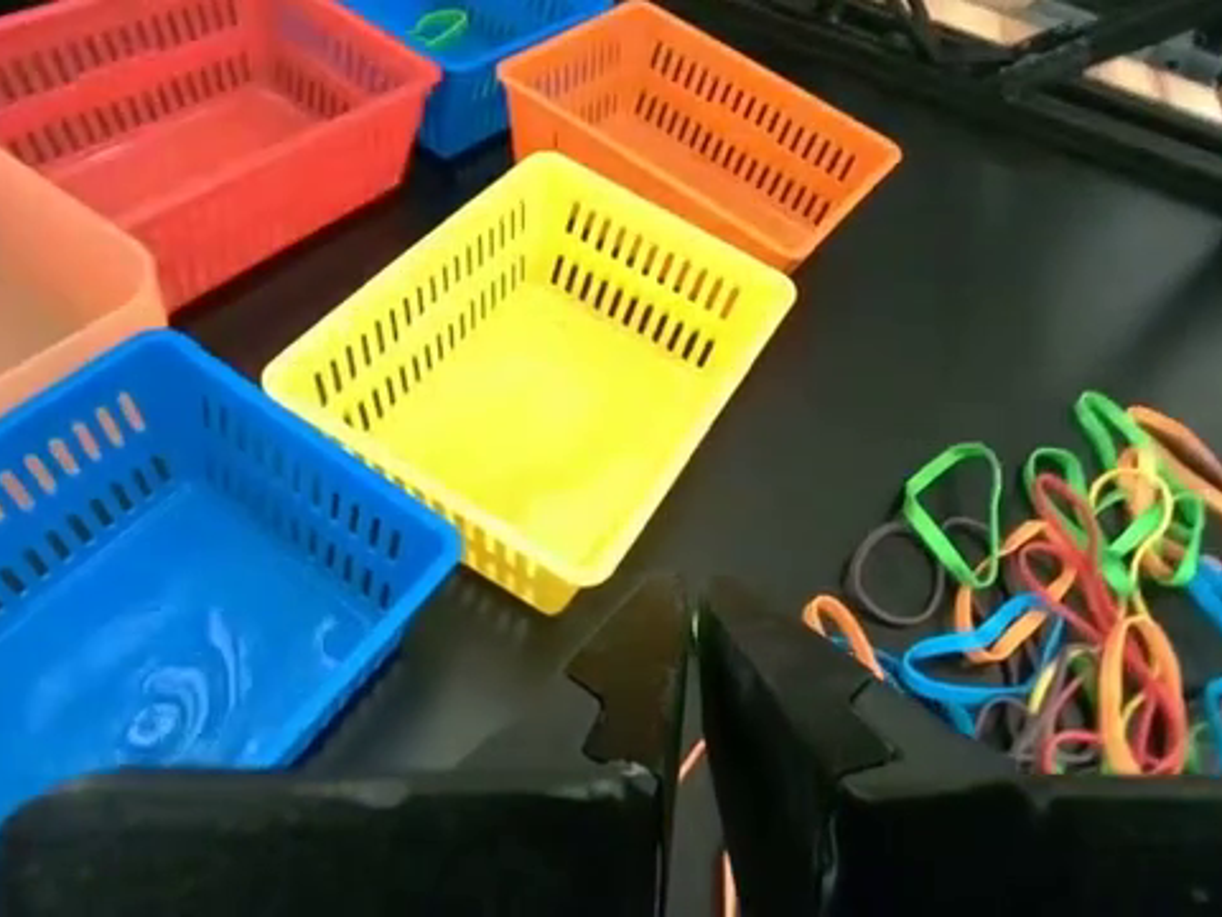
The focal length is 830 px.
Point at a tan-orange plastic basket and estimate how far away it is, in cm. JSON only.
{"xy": [635, 92], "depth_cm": 42.0}
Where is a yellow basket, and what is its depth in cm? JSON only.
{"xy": [525, 368], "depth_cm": 32.0}
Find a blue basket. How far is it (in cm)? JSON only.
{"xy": [126, 594], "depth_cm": 24.0}
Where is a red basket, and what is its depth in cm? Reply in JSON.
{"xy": [215, 113], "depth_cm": 36.4}
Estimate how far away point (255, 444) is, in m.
0.23
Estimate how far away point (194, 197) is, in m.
0.26
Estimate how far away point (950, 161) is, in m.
0.48
